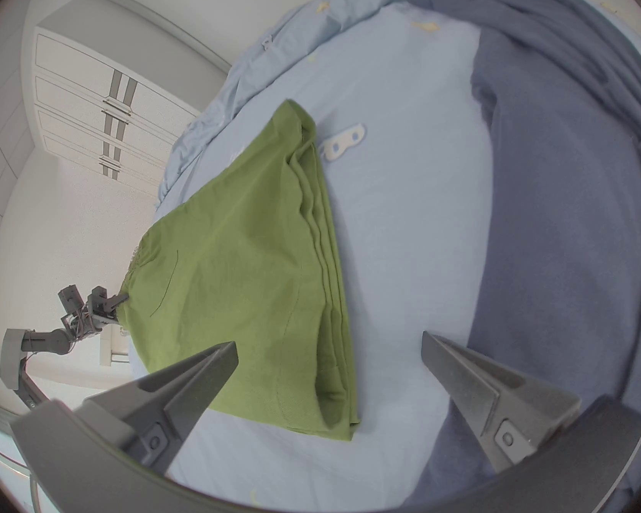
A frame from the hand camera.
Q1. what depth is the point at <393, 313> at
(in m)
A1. 0.095 metres

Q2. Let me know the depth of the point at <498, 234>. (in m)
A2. 0.067 metres

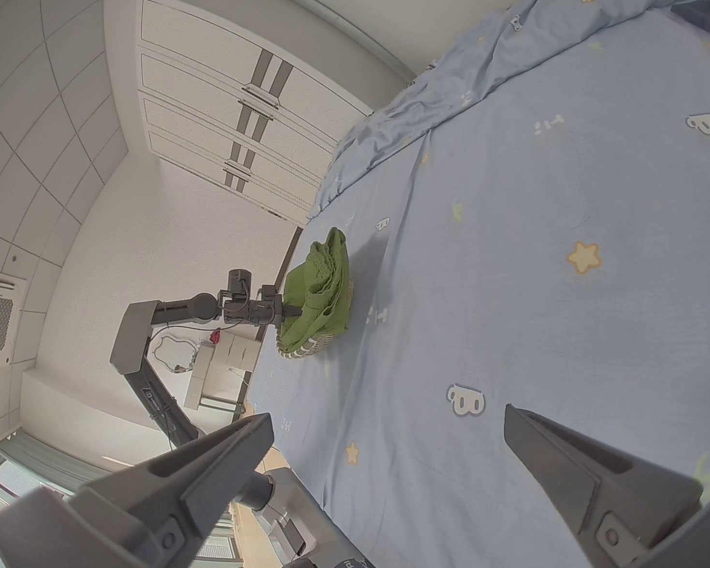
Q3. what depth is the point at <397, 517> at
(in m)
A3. 0.240 metres

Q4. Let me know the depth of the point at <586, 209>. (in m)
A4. 0.201 metres

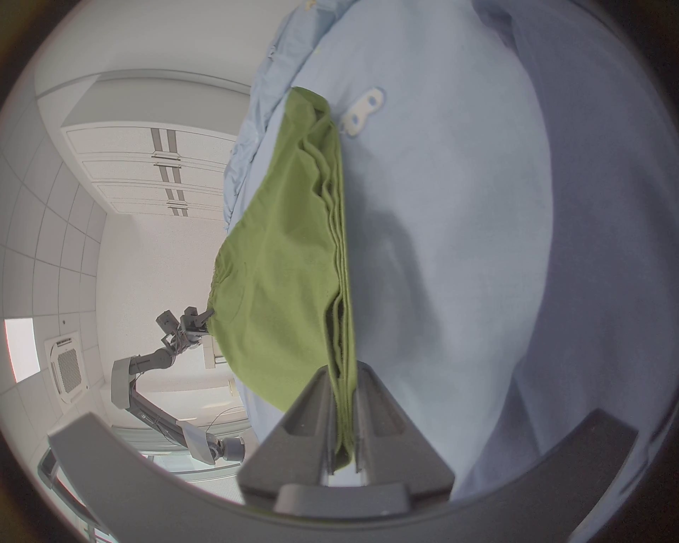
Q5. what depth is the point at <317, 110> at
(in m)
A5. 0.137 metres

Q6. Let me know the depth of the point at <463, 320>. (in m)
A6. 0.060 metres

